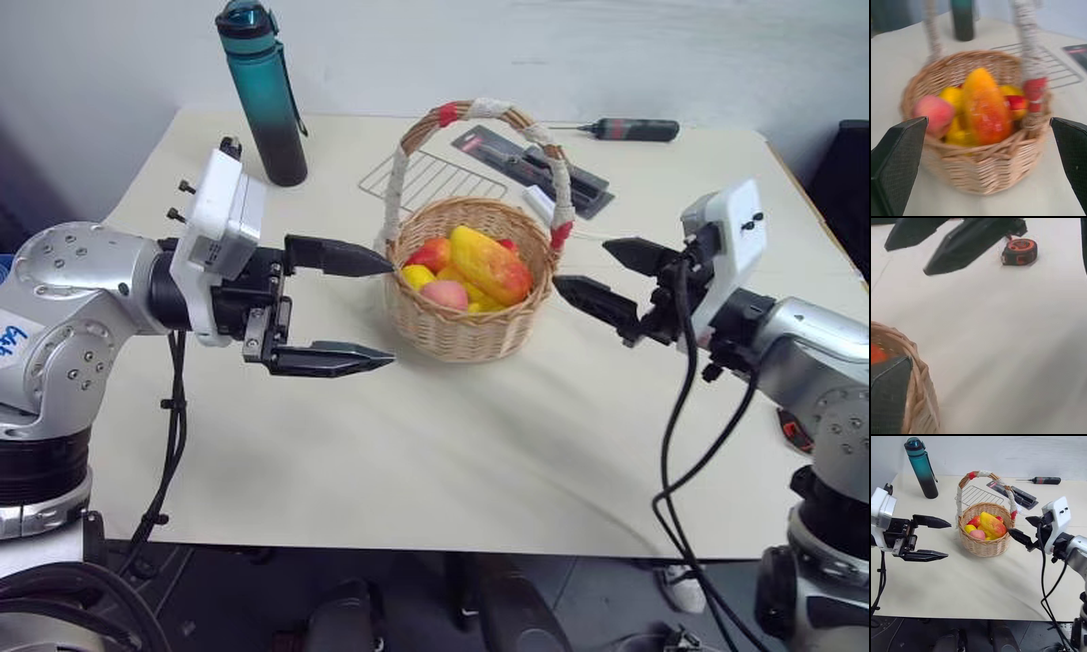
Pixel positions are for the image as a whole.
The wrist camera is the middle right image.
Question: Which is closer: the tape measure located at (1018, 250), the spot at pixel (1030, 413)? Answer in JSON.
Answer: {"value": "spot at pixel (1030, 413)"}

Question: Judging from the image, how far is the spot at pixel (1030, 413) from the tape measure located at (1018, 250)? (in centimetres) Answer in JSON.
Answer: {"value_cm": 31.1}

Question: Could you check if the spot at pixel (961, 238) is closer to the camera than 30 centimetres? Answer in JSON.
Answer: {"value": true}

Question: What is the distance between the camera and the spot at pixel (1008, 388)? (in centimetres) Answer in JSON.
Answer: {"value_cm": 35.1}

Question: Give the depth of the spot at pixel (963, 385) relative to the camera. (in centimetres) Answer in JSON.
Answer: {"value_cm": 36.0}

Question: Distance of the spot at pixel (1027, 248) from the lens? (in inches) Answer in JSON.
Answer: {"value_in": 21.7}

